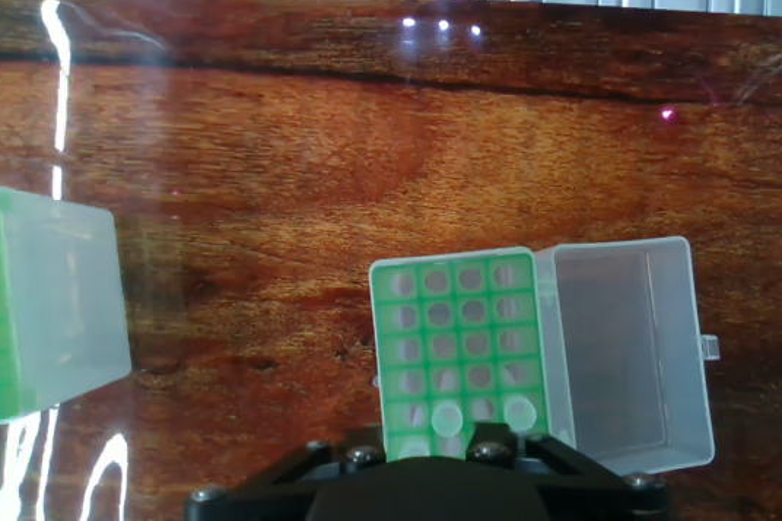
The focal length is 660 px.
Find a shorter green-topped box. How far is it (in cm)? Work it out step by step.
Location: (45, 307)
Edge pixels: (48, 197), (48, 406)
Size in pixels = 406 − 197 = 209 px
Actual size ≈ 12.6 cm
Depth = focal length × actual size ÷ size in pixels = 660 × 12.6 ÷ 209 = 39.8 cm
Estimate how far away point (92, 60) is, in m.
0.482
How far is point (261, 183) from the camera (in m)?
0.478
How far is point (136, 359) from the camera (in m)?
0.480
